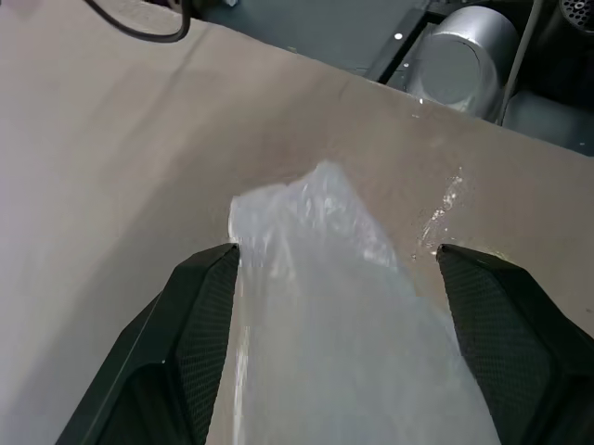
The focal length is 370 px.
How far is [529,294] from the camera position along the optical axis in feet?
0.229

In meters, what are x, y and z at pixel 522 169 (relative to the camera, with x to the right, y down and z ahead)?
(0.097, -0.023, 0.155)

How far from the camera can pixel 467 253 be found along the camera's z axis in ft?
0.304

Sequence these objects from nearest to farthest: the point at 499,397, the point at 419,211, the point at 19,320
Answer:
the point at 499,397, the point at 419,211, the point at 19,320

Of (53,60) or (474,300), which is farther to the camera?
(53,60)

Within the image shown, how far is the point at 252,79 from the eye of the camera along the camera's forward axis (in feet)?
0.711

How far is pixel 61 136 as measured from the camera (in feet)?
0.855

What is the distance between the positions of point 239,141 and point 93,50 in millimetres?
161

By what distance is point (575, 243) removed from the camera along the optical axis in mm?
140

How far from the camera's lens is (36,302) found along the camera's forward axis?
22.8cm

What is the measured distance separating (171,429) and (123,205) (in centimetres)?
18.8

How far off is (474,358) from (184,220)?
0.163m

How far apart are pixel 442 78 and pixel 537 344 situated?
0.346m

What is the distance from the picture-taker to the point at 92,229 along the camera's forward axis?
0.747 ft

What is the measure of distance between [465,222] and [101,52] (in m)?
0.275

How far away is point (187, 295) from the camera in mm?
69

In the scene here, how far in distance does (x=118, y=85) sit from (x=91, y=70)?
0.112 ft

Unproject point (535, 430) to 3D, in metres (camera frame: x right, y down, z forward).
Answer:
(0.041, 0.036, 0.062)

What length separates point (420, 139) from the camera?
0.173 m

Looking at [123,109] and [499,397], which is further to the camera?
[123,109]

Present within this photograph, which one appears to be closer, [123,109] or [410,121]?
[410,121]

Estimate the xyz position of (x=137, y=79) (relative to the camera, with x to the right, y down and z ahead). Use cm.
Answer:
(-10.8, -9.9, 25.0)

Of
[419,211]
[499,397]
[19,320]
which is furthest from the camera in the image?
[19,320]
